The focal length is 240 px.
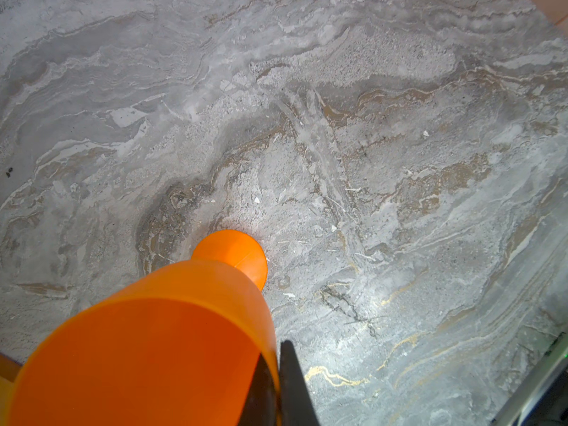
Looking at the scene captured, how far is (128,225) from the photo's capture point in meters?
0.240

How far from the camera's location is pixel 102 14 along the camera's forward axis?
0.255m

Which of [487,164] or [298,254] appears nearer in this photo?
[298,254]

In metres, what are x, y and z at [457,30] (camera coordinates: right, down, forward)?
(0.197, -0.194, 0.282)

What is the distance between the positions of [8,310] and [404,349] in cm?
40.3

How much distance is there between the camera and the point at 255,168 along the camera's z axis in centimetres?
25.4

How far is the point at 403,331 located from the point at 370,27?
1.027 ft

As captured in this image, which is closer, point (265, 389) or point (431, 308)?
point (265, 389)

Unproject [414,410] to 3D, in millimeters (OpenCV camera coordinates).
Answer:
(134, 191, 246)

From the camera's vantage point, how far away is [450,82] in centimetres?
27.6

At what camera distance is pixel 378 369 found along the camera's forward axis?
24.7 cm

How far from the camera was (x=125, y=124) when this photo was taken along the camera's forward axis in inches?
9.75

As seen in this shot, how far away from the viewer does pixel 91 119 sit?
0.806 ft

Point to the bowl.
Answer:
(149, 350)

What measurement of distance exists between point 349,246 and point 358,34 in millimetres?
222

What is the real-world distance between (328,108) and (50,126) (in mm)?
293

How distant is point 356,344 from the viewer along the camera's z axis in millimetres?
247
